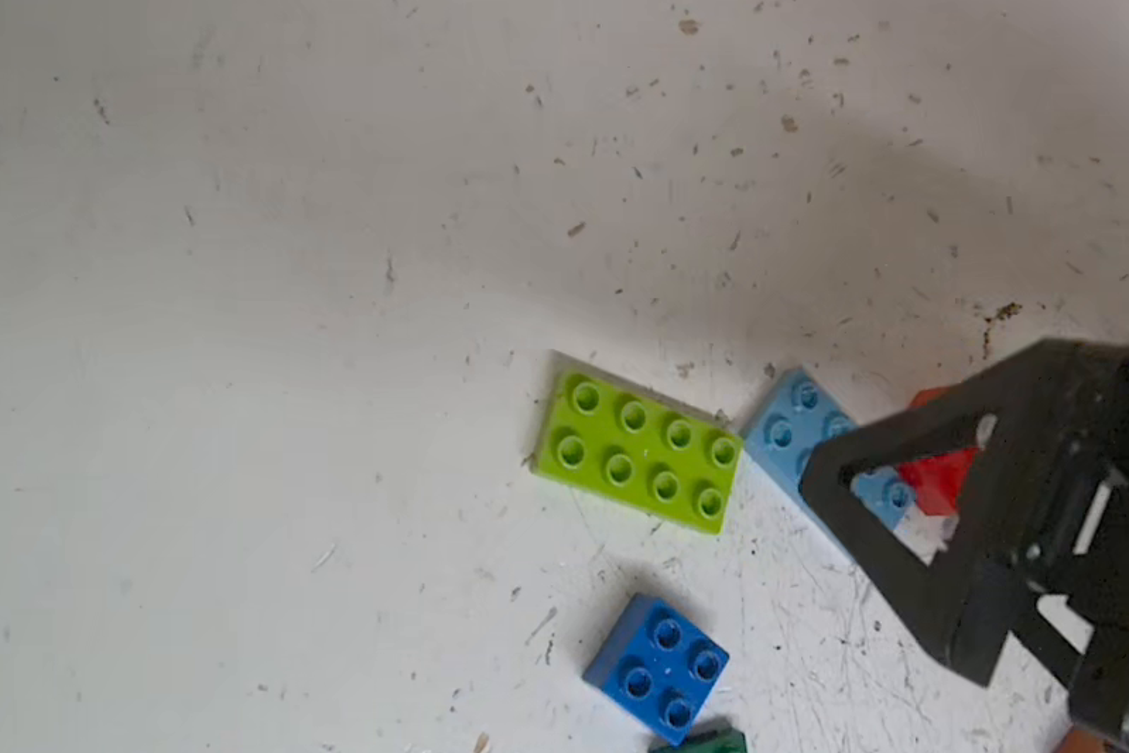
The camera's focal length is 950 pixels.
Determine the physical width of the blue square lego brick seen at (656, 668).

3.6 cm

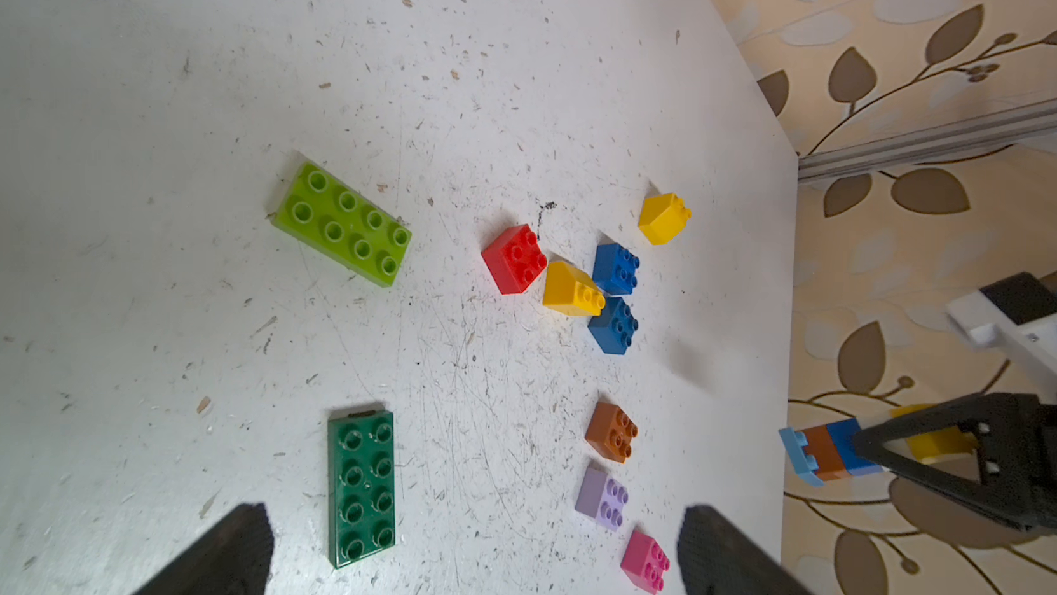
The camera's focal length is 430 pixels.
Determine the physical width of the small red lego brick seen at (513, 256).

3.6 cm

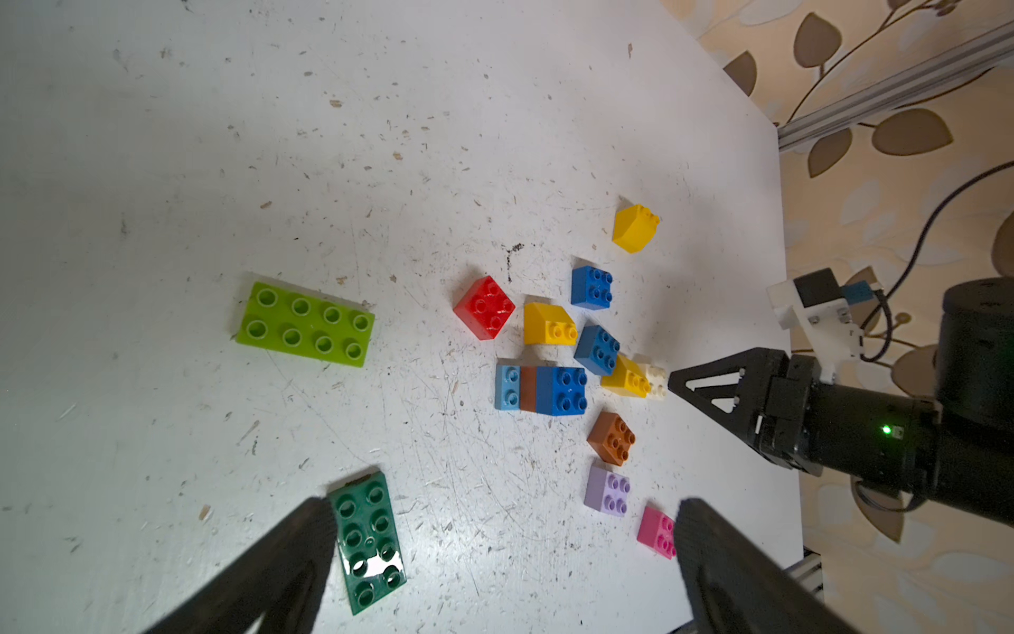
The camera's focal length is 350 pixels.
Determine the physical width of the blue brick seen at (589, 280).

3.6 cm

